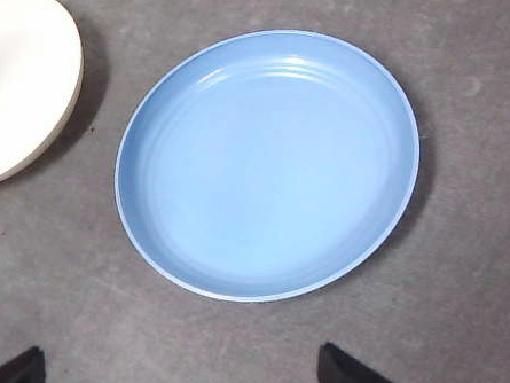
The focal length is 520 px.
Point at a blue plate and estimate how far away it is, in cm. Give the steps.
Location: (267, 164)
Endpoints: (116, 166), (417, 166)
Span in the image = 417 − 116 = 301 px
Actual span ≈ 19.6 cm
Distance from the camera = focal length × actual span ÷ span in the image = 520 × 19.6 ÷ 301 = 33.9 cm
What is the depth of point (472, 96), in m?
0.339
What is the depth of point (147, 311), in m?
0.354
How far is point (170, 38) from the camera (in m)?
0.431
